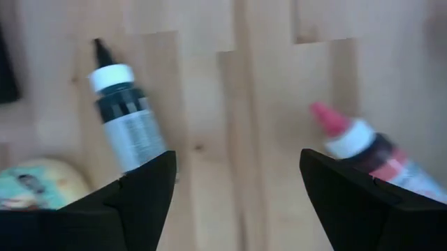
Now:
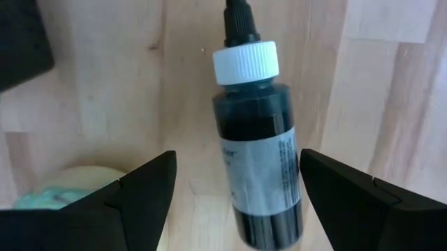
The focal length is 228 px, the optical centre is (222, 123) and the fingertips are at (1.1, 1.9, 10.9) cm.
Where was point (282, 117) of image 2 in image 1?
[134, 102]
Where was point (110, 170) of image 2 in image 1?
[61, 162]
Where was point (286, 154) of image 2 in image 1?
[140, 124]
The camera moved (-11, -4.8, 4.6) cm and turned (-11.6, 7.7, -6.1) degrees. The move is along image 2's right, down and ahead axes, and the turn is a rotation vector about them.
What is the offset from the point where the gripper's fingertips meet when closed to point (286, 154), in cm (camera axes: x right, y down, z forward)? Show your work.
Match in image 1: (140, 124)
Lens distortion: small
Without the rotation = (140, 124) rotated by (11.6, -7.7, 6.1) degrees = (104, 65)
Shift in x = 104 - 286 = -182 px
Pixels from centre = 104 - 222 = -118 px
Depth = (focal length · move right - pixels from centre · move ahead) / shift = (228 · (-11) - (-118) · 4.6) / (-182) = (-2508 - (-542.8)) / (-182) = -1965.2 / (-182) = 10.8 cm
Right of the camera = (x - centre x) · depth / focal length = (286 - 222) · 10.8 / 228 = 3.0 cm
Down from the camera = (y - centre y) · depth / focal length = (154 - 123) · 10.8 / 228 = 1.5 cm
From the fingertips = (right, down, depth) - fingertips = (3.0, 1.5, 10.8) - (1.1, 1.9, 10.9) = (1.9, -0.4, -0.1) cm
Between the fingers? yes
